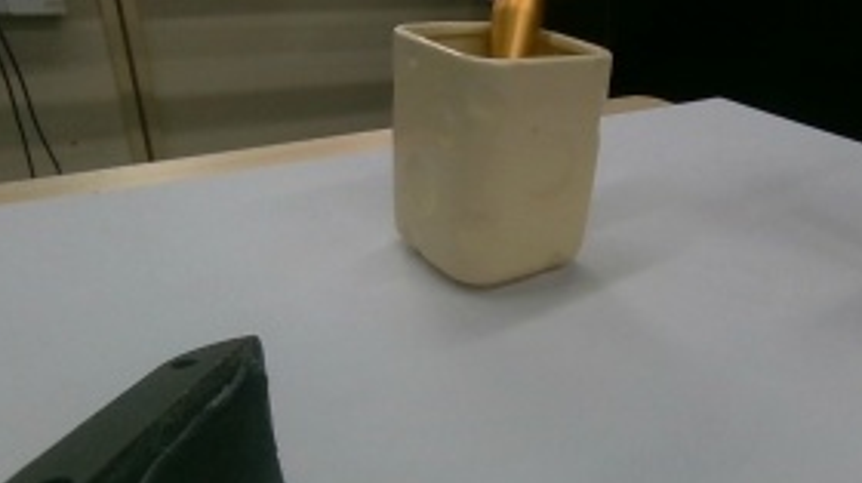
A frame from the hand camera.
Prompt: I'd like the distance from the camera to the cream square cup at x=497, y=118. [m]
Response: Its depth is about 0.275 metres.

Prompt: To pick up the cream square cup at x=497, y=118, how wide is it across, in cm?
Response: Best guess: 9.5 centimetres.

